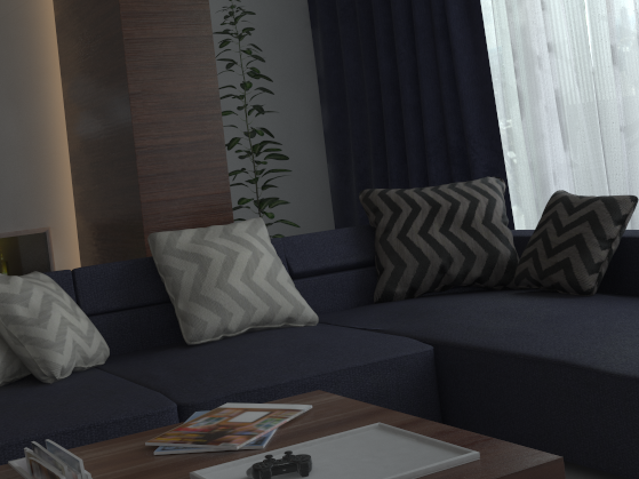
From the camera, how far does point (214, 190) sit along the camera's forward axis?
187 inches

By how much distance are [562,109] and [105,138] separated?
217 centimetres

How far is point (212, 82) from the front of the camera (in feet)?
15.6

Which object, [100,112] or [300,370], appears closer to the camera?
[300,370]

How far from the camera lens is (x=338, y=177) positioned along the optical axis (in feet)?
20.3

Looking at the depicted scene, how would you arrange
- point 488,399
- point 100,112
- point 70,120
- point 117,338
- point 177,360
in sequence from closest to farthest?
point 488,399
point 177,360
point 117,338
point 100,112
point 70,120

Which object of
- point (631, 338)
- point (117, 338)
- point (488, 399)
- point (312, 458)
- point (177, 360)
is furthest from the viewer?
point (117, 338)

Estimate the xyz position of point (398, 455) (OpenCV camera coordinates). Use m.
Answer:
(0.14, 0.37, 1.82)

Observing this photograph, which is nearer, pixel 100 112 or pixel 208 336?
pixel 208 336

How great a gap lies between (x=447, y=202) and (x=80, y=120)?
2.19 meters

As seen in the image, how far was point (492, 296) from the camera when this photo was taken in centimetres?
365

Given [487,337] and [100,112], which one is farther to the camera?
[100,112]

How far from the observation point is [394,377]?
2.99 metres

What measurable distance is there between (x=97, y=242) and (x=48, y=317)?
7.12ft

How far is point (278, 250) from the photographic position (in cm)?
385

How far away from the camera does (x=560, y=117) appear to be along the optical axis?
4544 mm

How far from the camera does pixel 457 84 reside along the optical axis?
5.04 meters

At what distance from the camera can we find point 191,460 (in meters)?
1.95

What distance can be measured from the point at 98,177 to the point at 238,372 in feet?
7.95

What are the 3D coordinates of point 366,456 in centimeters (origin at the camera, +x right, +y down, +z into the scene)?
(8, 38, 184)

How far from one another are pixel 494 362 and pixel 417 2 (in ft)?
9.19

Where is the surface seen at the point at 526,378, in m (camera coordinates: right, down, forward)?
(0.55, 0.37, 2.79)

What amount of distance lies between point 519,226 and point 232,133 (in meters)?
1.87
